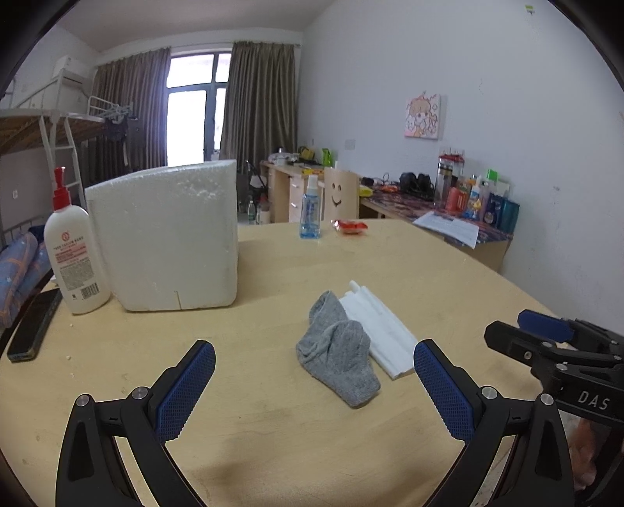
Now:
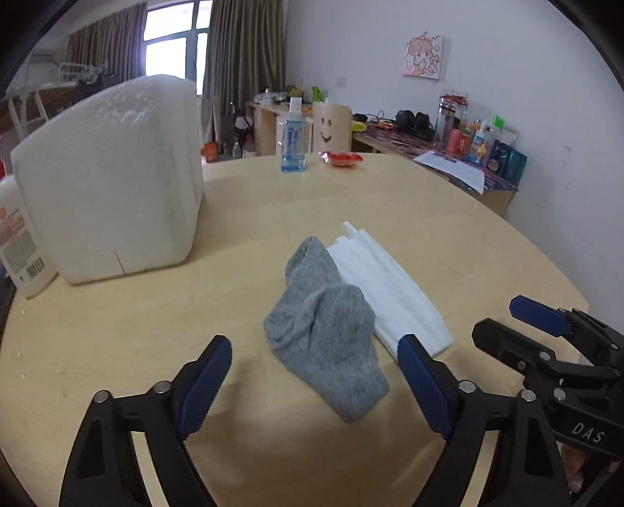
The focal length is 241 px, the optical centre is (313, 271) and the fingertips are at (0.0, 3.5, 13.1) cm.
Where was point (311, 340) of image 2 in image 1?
[328, 356]
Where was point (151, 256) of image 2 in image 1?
[206, 298]
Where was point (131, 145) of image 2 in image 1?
[202, 216]
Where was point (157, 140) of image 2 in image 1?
[223, 215]
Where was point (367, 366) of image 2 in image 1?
[365, 370]
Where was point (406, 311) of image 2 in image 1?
[393, 340]
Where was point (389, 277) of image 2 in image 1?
[382, 318]
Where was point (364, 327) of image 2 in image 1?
[362, 346]
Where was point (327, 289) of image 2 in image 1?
[339, 323]
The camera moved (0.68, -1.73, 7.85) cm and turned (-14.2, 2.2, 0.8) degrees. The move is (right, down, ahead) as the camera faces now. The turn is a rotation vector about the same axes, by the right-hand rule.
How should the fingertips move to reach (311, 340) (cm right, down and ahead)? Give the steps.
Match in image 1: (328, 356)
Lens distortion: small
Without the rotation = (328, 356) rotated by (14.2, -2.2, -0.8) degrees = (319, 293)
Disparity in y = 293 - 340 = -47 px
Pixels from centre = 293 - 271 = 22 px
Depth = (focal length * move down - pixels from centre * move ahead) / disparity = (241 * (-1.73) - 22 * 7.85) / (-47) = (-416.93 - 172.7) / (-47) = -589.63 / (-47) = 12.5 cm
Right of the camera = (x - centre x) * depth / focal length = (311 - 313) * 12.5 / 241 = -0.1 cm
Down from the camera = (y - centre y) * depth / focal length = (340 - 271) * 12.5 / 241 = 3.6 cm
Offset = (right, down, depth) - fingertips = (-0.1, 3.6, 12.5) - (0.0, 3.5, 13.1) = (-0.1, 0.1, -0.6) cm
Would closing now pinch that exact spot? yes
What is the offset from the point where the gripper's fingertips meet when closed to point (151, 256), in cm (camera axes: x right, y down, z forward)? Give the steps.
Match in image 1: (206, 298)
Lens distortion: too large to triangulate
Depth by eye: about 17.4 cm
Right of the camera: about -14.1 cm
Down from the camera: about -1.3 cm
Offset = (right, down, depth) - fingertips = (-14.1, -1.3, 17.4) - (0.0, 3.5, 13.1) = (-14.1, -4.8, 4.3) cm
Would closing now pinch that exact spot? no
